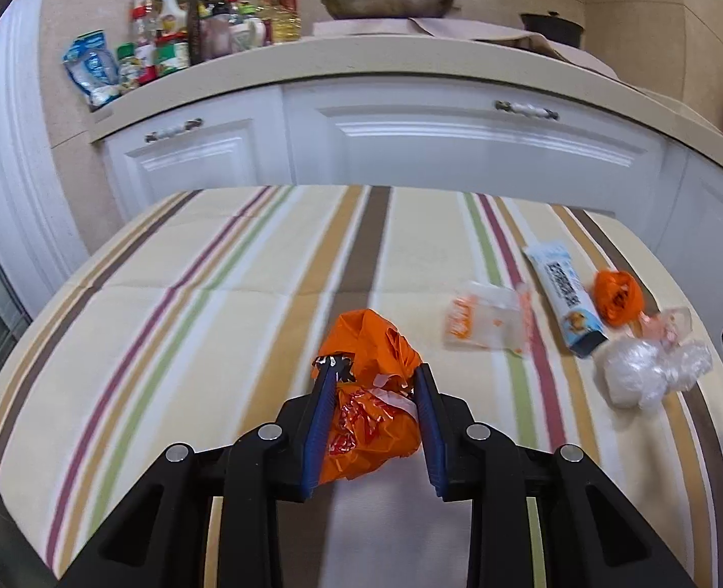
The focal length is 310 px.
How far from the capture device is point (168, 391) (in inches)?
7.01

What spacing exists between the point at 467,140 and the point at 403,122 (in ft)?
0.362

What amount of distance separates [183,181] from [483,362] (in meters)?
0.563

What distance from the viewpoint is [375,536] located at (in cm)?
11.4

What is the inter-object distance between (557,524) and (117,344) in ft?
1.004

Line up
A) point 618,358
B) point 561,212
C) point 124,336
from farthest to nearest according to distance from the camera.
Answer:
point 561,212 → point 124,336 → point 618,358

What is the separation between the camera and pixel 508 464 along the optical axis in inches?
2.42

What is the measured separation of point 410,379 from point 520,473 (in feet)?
0.198

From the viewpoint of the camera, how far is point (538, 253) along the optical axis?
25.7cm

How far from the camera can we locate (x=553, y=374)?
0.173 meters

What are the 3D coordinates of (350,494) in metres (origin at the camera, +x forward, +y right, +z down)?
(0.132, -0.007, 0.099)

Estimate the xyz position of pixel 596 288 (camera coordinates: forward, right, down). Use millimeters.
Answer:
(210, 197, -5)

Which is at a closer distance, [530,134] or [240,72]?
[240,72]

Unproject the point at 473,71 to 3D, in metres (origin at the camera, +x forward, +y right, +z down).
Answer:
(0.358, 0.162, -0.333)

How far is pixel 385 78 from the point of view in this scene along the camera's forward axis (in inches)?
15.27

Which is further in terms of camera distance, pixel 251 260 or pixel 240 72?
pixel 240 72

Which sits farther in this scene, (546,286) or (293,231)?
(293,231)

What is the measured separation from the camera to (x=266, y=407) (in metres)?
0.172

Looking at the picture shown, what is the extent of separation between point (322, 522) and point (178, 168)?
578mm

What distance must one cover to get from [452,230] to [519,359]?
0.170 meters

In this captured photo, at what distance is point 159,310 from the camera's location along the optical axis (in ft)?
0.789

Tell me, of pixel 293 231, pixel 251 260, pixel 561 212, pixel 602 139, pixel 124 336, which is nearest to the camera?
pixel 124 336

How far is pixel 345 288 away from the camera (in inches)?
9.82
